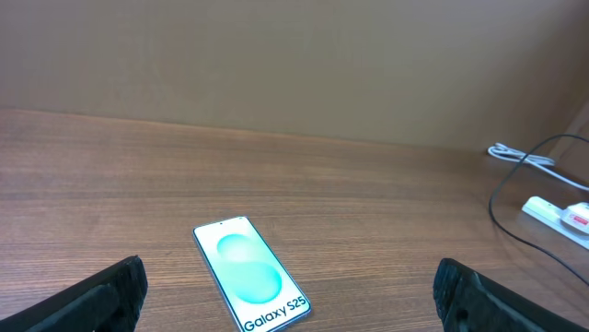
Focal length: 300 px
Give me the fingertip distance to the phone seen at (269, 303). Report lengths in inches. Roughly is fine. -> It's 8 in.
